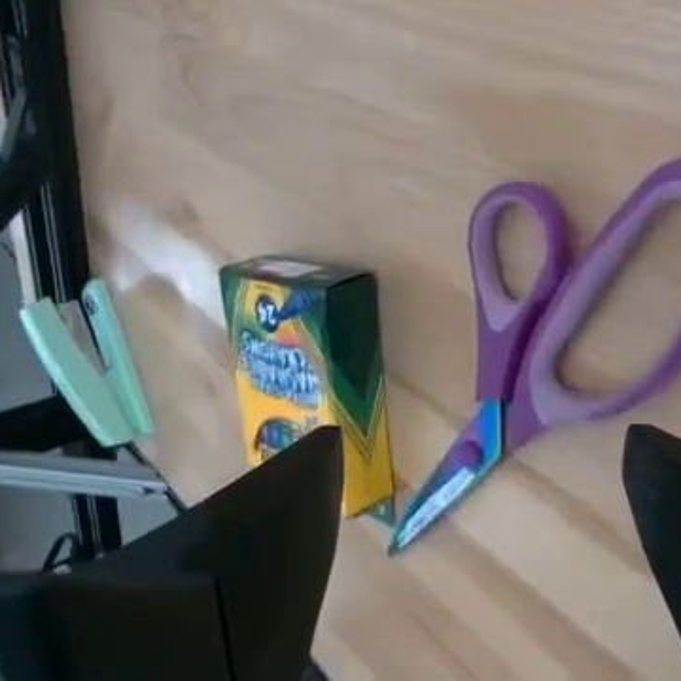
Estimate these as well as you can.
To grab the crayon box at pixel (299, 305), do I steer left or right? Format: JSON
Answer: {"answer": "left"}
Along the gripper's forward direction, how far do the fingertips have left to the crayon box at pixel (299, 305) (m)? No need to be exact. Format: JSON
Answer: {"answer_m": 0.12}
